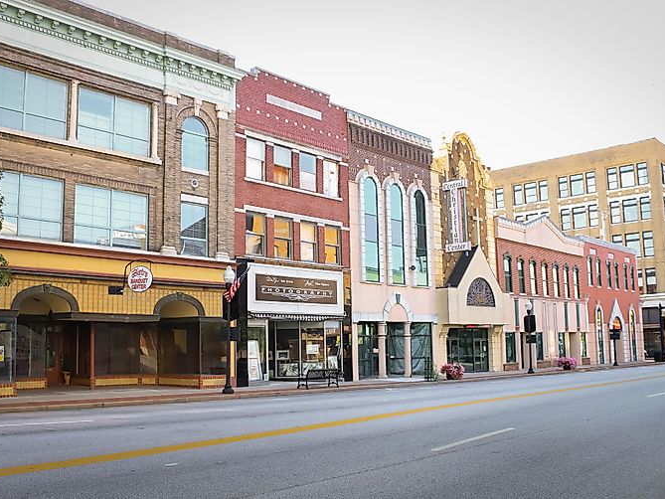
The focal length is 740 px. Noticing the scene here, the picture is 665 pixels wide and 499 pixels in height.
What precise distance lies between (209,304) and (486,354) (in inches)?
874

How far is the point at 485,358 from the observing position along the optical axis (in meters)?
45.2

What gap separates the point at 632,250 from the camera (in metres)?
69.4

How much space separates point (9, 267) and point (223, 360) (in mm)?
9098

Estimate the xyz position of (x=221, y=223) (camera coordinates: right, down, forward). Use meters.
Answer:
(-4.51, -1.07, 29.89)

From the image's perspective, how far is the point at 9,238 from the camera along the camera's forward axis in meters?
23.2

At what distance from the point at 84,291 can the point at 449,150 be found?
24.8 meters

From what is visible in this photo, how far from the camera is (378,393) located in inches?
1029

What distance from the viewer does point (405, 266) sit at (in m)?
39.6

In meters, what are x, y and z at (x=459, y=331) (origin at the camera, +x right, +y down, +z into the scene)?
(7.48, 4.82, 43.47)

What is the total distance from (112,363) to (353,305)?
12453 millimetres

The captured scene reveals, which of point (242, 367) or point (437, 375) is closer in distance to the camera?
point (242, 367)

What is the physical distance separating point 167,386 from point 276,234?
27.1 feet

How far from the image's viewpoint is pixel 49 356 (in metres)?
27.0

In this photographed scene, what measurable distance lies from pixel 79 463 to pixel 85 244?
57.1ft

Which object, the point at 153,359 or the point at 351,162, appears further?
the point at 351,162

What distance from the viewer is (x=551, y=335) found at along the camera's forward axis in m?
52.8

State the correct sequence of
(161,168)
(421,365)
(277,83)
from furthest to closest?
(421,365)
(277,83)
(161,168)

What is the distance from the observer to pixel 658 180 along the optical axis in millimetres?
79910

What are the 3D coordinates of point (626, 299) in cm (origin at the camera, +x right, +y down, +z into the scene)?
(2641, 450, 6653)

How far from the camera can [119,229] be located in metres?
26.8

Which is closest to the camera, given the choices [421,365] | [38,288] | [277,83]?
[38,288]

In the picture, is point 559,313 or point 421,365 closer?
point 421,365
